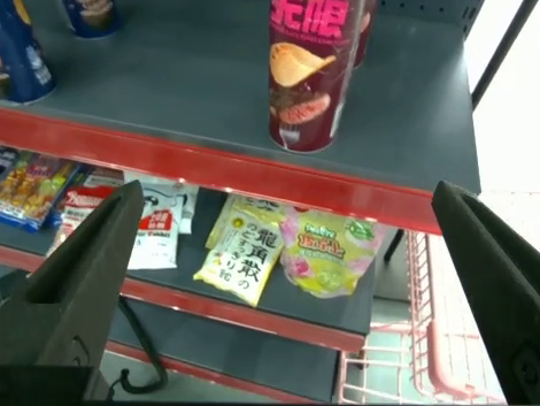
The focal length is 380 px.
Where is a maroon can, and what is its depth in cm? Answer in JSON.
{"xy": [313, 24], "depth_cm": 24.8}
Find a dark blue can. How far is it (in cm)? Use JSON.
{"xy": [93, 18], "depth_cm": 44.9}
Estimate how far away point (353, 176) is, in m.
0.335
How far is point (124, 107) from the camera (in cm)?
39.0
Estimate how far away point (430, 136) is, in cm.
35.8
